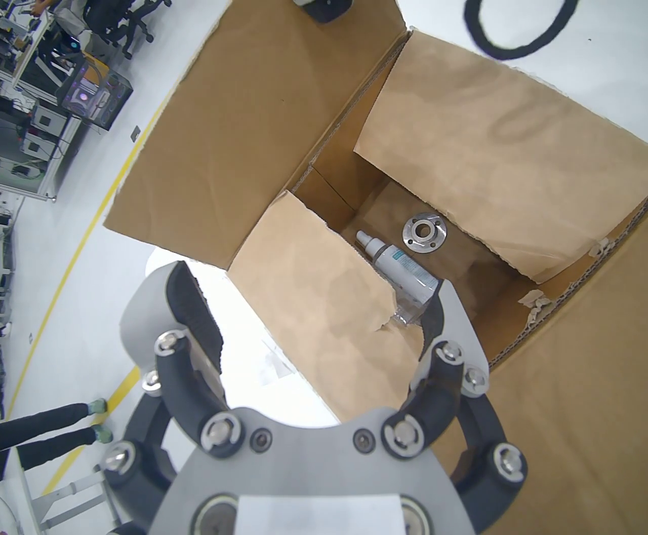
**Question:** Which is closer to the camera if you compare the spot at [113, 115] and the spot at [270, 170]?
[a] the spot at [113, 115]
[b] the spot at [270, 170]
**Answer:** b

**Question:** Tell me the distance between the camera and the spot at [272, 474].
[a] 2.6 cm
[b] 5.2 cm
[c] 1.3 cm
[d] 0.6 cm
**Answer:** b

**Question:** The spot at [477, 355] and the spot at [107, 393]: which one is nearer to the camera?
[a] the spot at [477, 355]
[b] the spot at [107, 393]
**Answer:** a

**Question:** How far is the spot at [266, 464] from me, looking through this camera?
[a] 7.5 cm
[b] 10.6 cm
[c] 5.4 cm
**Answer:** c

